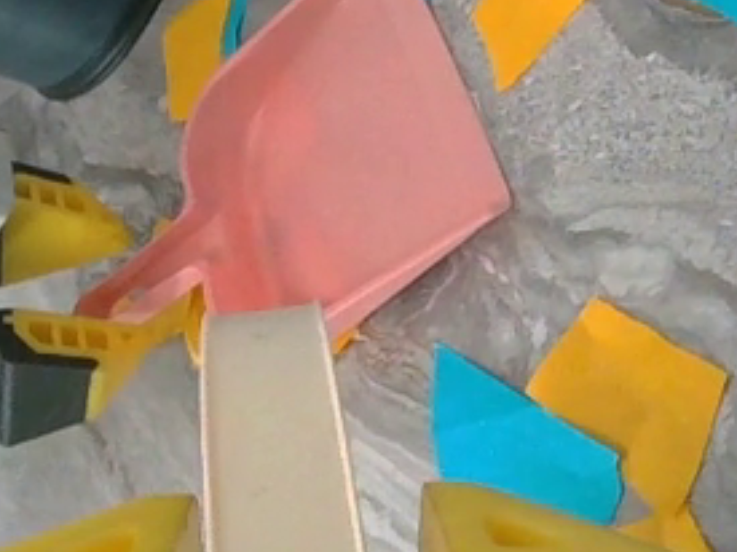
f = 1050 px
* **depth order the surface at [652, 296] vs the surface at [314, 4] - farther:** surface at [314, 4]
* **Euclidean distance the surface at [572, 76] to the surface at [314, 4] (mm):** 133
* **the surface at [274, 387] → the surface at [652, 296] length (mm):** 168
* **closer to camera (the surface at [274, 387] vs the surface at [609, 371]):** surface at [274, 387]
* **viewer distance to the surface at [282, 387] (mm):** 163
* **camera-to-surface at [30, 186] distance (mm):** 434
